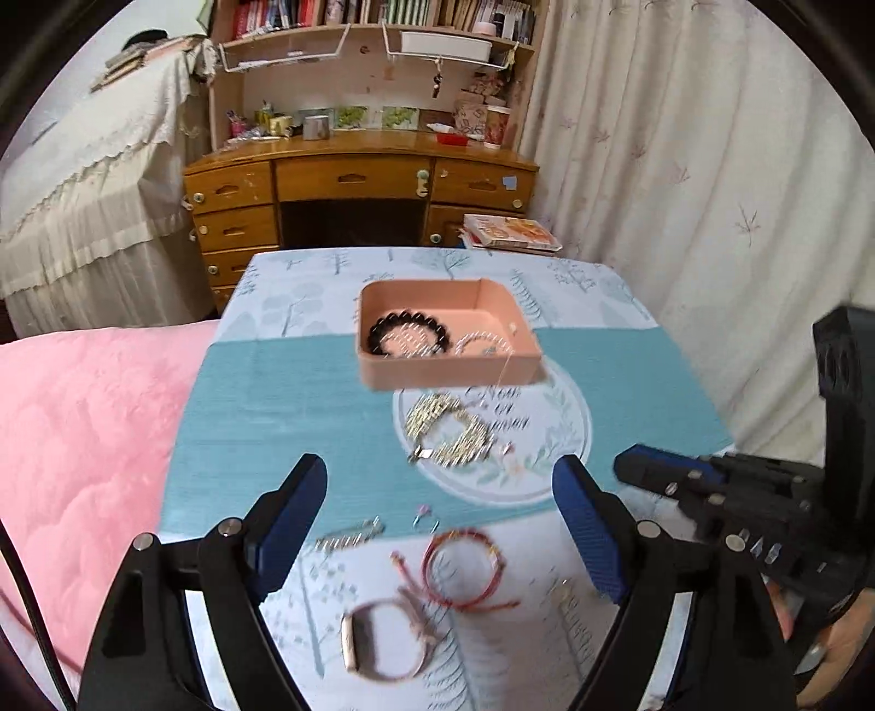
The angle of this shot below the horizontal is 45°.
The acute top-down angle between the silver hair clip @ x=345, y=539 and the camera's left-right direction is 29°.
